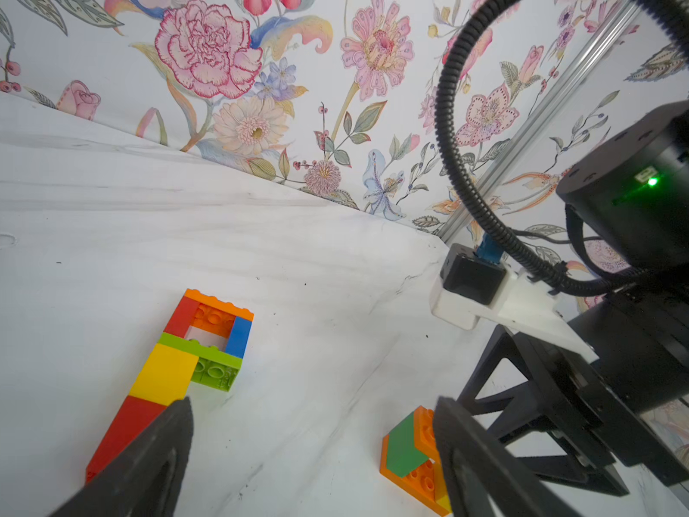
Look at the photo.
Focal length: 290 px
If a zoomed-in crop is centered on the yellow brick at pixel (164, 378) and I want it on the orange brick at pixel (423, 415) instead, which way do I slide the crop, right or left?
right
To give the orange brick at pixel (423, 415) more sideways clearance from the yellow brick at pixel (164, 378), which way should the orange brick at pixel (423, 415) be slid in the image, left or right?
right
